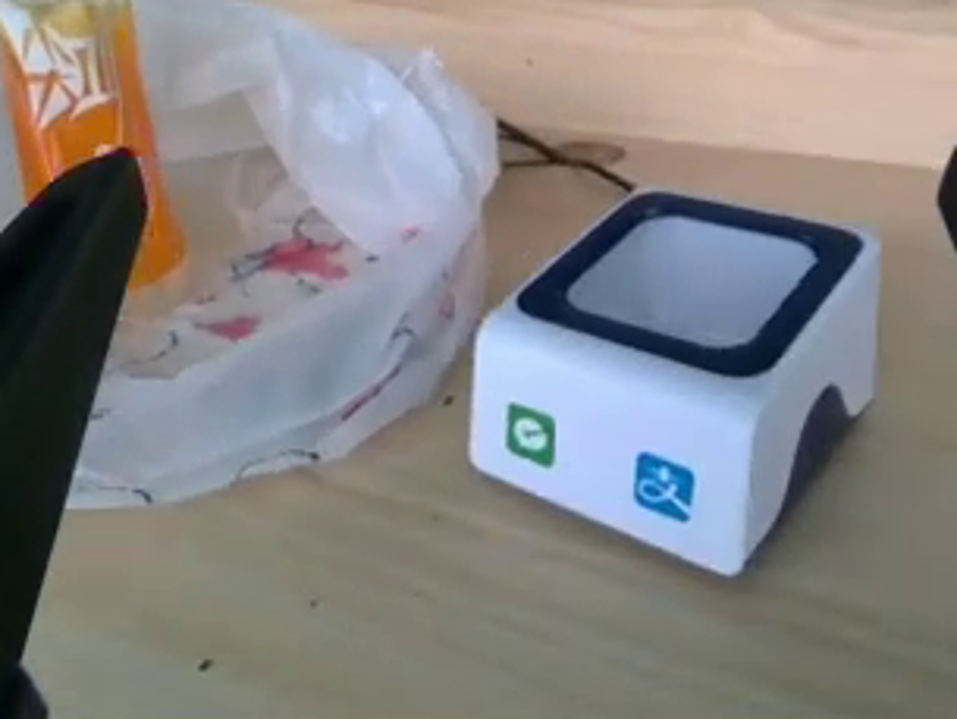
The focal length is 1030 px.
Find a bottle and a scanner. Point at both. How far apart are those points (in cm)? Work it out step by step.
Bottle: at (61, 32), depth ~ 41.5 cm
Scanner: at (688, 394), depth ~ 28.2 cm
Gap in the image plane ~ 25.6 cm
Depth gap = 41.5 - 28.2 = 13.3 cm
Total distance = sqrt(gap in the image plane**2 + depth gap**2) = sqrt(25.6**2 + 13.3**2) = 28.8 cm
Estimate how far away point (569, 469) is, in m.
0.313
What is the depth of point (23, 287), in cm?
9.5
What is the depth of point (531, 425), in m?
0.318
